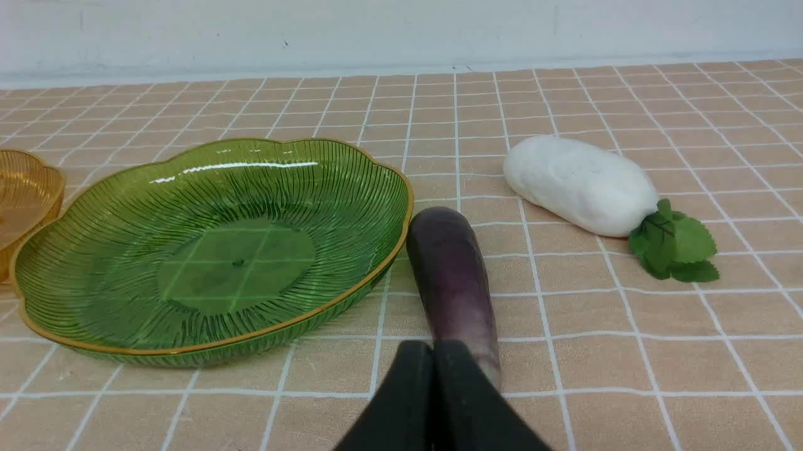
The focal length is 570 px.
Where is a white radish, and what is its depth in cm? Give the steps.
Pixel: (573, 177)
Endpoints: (564, 219), (599, 148)
Apparent size = sqrt((599 - 564)**2 + (219 - 148)**2) = 79 px
Real size ~ 5.6 cm
Depth = focal length * real size / apparent size = 570 * 5.6 / 79 = 40.4 cm
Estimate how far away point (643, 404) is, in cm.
28.3
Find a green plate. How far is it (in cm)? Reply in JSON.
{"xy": [216, 249], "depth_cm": 41.4}
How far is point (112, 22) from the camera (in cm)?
71.1
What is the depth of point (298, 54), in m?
0.732
